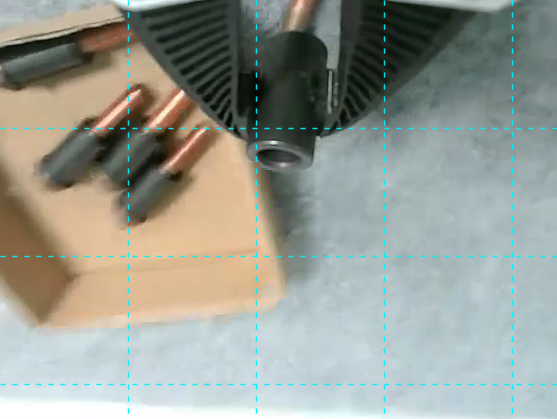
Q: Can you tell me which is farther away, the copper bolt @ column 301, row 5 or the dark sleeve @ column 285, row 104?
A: Of the pair the copper bolt @ column 301, row 5 and the dark sleeve @ column 285, row 104, the one farther out is the copper bolt.
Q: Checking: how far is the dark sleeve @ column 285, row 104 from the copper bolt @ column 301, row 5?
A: A straight line from the dark sleeve @ column 285, row 104 to the copper bolt @ column 301, row 5 would be 6.6 centimetres long.
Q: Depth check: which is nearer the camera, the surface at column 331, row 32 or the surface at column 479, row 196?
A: Comparing the surface at column 331, row 32 with the surface at column 479, row 196, the nearer to the camera is the surface at column 331, row 32.
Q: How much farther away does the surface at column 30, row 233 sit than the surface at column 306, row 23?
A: The difference in camera distance, the surface at column 30, row 233 minus the surface at column 306, row 23, is 7.3 centimetres.
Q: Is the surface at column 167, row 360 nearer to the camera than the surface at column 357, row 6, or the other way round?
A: In the comparison between the surface at column 357, row 6 and the surface at column 167, row 360, the closer to the camera is the surface at column 357, row 6.
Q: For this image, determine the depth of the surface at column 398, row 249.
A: The range from the camera to the surface at column 398, row 249 is 25.1 centimetres.
